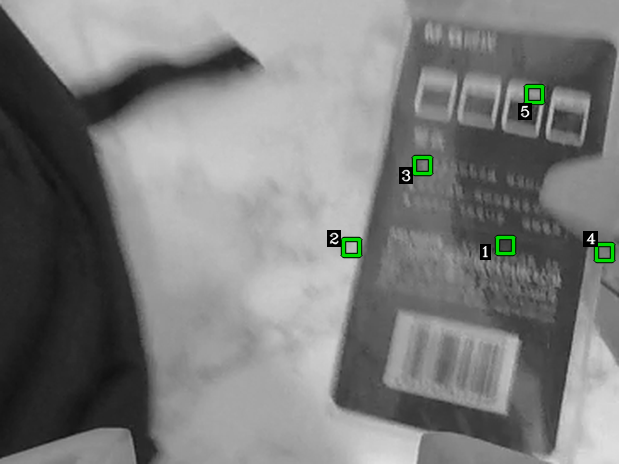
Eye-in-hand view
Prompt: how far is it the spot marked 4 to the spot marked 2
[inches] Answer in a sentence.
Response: The estimated distance from the spot marked 2 to the spot marked 4 is 7.0 inches.

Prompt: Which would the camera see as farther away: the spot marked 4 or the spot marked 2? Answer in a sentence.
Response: Of the spot marked 4 and the spot marked 2, the more remote from the camera is the spot marked 2.

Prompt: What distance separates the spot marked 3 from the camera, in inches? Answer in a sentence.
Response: In this image, the depth of the spot marked 3 is roughly 10.0 inches.

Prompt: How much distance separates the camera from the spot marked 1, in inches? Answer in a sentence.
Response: The spot marked 1 sits 9.6 inches from the camera.

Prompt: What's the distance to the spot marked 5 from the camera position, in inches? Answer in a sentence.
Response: The distance from the camera to the spot marked 5 is 10.2 inches.

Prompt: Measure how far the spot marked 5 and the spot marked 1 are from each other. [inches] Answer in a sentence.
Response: distance from the spot marked 5 to the spot marked 1 is roughly 2.4 inches

